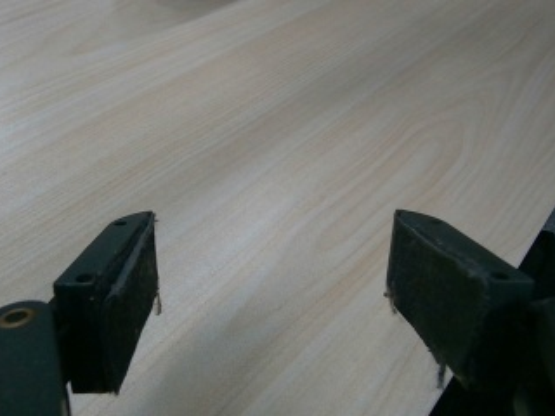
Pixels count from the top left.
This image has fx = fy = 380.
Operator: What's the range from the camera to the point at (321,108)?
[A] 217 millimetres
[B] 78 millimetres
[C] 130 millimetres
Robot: [A]
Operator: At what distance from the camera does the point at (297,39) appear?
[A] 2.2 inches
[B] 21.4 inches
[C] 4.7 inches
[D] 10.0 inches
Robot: [D]
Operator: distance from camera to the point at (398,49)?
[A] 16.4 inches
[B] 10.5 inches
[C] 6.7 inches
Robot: [B]
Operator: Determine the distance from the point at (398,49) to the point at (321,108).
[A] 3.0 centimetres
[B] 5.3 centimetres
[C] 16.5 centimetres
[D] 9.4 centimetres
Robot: [D]
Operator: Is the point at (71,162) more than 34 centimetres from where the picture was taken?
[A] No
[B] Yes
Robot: [A]
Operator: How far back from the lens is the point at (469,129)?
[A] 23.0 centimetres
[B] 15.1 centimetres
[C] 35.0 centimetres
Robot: [A]
